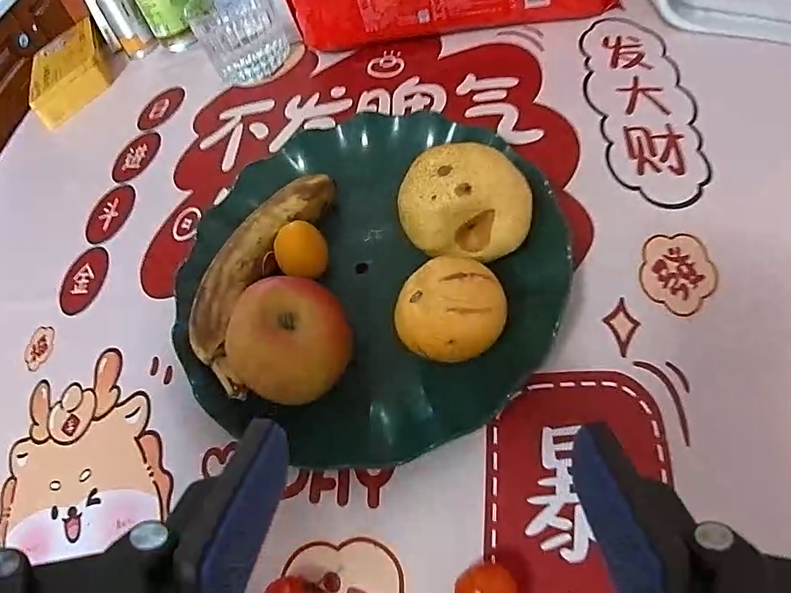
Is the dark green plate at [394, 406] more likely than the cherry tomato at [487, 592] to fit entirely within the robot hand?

no

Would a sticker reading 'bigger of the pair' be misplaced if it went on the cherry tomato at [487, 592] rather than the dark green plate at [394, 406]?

yes

